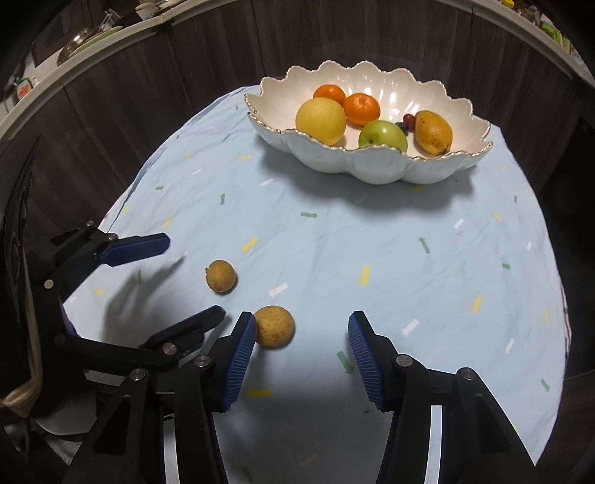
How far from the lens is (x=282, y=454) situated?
0.334 ft

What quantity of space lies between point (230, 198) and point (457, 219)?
219mm

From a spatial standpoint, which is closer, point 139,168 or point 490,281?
point 490,281

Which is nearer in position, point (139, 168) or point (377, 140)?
point (377, 140)

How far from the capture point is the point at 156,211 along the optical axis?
21.3cm

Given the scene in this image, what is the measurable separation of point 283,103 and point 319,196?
0.525 ft

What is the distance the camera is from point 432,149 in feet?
0.67

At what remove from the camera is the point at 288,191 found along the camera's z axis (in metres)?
0.21

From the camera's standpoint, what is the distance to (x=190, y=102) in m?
0.71

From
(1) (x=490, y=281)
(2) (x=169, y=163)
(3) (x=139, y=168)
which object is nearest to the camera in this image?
(1) (x=490, y=281)

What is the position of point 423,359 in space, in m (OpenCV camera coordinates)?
(0.080, 0.067, 0.125)

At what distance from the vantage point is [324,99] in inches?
7.78

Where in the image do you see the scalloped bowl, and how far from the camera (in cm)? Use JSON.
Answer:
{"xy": [372, 164], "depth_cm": 14.8}

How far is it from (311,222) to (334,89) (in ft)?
0.66

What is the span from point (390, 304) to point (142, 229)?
0.24m

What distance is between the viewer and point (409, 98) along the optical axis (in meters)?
0.25

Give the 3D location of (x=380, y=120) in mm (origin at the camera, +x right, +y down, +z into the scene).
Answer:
(75, -128, 181)

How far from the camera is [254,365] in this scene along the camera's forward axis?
134 millimetres
